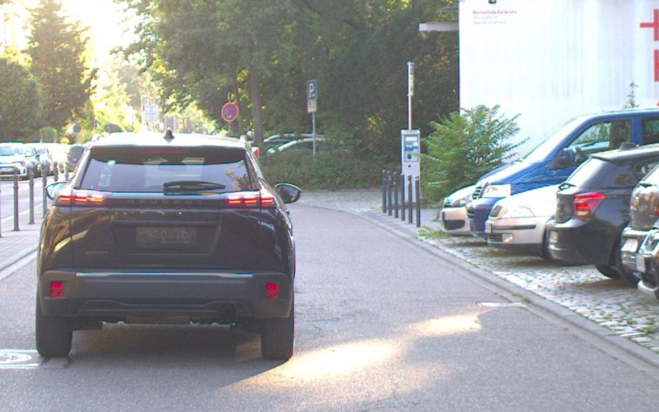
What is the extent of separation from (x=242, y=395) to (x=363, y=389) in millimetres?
804

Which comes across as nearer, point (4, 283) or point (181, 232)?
point (181, 232)

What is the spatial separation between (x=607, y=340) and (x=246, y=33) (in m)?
51.2

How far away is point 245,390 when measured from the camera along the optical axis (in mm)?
13846

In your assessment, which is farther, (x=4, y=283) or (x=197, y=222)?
(x=4, y=283)

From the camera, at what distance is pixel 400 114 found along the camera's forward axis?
6979 centimetres

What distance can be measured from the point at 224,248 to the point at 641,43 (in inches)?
1010

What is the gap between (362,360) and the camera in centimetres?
1586

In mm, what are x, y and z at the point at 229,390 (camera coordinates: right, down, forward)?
(-608, 1116, 13840)

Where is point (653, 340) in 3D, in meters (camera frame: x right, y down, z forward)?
(2.47, 1.02, 17.38)

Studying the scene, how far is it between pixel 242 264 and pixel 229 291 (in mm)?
187

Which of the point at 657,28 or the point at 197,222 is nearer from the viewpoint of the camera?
the point at 197,222

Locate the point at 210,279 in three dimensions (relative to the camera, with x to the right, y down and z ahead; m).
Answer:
(-0.76, 0.47, 14.52)

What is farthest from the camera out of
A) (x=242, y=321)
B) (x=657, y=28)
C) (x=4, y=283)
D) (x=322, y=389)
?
(x=657, y=28)

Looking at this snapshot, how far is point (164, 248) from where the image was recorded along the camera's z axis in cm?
1456

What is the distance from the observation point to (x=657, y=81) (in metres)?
39.1

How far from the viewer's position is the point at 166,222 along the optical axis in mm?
14496

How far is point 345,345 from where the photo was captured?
1694 centimetres

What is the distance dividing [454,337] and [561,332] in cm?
117

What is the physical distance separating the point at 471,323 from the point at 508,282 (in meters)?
6.23

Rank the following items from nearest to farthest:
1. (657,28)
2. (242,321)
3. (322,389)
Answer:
(322,389) → (242,321) → (657,28)

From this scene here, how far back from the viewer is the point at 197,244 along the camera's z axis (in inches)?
571

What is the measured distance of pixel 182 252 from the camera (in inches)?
565
